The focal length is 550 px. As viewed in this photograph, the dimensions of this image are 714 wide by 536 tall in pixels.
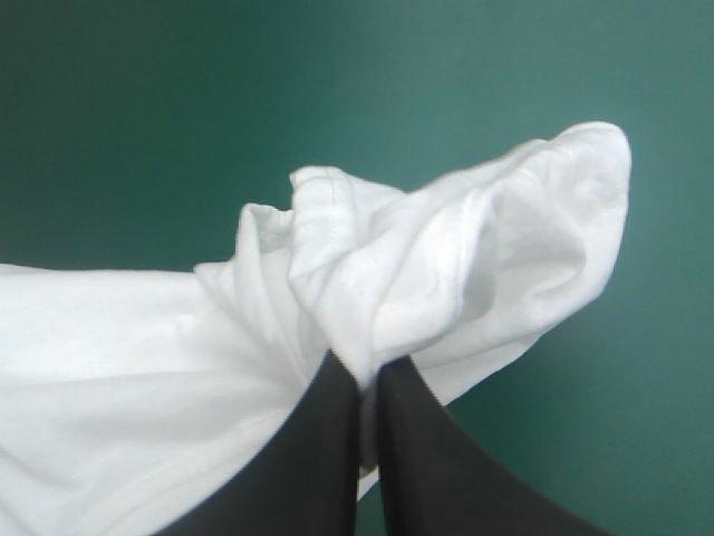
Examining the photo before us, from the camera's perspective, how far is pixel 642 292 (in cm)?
20.3

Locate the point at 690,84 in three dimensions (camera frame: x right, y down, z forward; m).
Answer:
(0.126, -0.060, 0.210)

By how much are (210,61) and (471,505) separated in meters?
0.23

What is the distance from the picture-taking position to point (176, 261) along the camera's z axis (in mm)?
238

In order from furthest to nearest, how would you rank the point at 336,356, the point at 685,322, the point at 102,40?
the point at 102,40
the point at 685,322
the point at 336,356

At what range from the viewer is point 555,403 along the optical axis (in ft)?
0.67

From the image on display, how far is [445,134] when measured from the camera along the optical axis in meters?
0.23

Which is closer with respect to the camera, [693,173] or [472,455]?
[472,455]

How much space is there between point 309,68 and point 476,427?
0.16 meters

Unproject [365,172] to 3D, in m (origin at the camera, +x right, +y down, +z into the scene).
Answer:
(0.004, -0.029, 0.229)

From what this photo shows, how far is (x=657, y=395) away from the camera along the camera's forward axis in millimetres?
197

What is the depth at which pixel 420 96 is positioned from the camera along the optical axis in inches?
9.03

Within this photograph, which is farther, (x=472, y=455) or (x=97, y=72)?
(x=97, y=72)

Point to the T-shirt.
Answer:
(446, 268)

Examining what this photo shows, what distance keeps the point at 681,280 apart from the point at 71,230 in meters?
0.25

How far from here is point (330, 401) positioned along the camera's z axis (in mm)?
93

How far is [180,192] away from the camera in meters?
0.24

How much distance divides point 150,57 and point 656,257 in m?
0.23
